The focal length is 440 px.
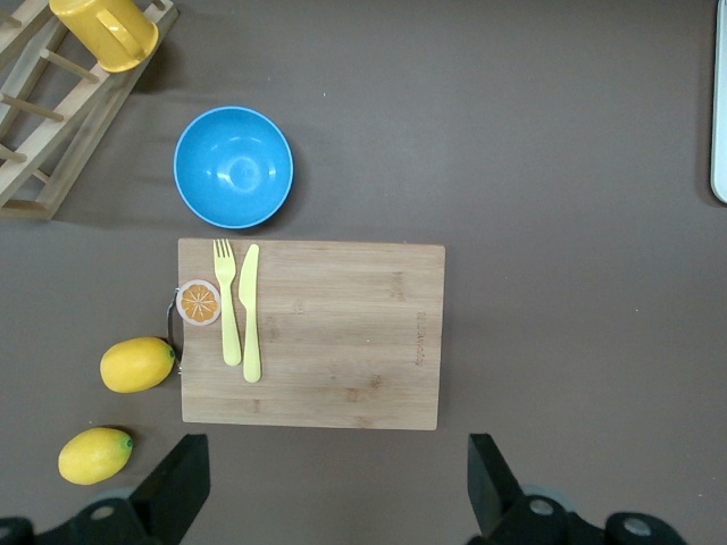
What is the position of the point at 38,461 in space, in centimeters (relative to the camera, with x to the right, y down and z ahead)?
(-44.1, 24.7, 58.5)

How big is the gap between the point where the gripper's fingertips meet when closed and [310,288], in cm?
38.8

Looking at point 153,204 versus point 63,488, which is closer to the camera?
point 153,204

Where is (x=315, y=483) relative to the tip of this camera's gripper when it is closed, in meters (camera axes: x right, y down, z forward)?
(-0.059, 0.212, 0.421)

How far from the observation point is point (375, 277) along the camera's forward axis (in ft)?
1.78

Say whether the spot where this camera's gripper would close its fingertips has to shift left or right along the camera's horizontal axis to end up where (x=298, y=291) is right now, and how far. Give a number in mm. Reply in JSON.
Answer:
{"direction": "left", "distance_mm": 75}

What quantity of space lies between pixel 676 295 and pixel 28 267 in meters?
0.83

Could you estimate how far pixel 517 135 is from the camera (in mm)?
536

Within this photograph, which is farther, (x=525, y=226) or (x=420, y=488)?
(x=420, y=488)

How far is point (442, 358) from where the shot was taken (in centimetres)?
56.6

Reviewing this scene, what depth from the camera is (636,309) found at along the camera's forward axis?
558 millimetres

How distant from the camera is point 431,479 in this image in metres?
0.58

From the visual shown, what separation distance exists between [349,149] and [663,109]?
1.269 ft

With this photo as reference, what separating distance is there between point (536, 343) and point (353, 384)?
0.24 metres

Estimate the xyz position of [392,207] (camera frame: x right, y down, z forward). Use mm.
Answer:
(31, -87, 546)

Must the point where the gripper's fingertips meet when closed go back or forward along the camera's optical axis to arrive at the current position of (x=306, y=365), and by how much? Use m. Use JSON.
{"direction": "forward", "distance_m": 0.391}

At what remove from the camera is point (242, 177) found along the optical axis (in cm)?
53.2

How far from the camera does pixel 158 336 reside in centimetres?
56.6

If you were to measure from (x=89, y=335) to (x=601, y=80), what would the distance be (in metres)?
0.72

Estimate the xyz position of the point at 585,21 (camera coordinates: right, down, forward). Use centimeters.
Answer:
(26.1, -30.7, 52.2)

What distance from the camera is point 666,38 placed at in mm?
523

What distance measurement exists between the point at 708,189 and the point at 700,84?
0.13 metres

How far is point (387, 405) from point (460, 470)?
0.14 m

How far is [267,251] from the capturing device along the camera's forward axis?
0.54 m

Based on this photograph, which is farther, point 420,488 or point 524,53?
point 420,488
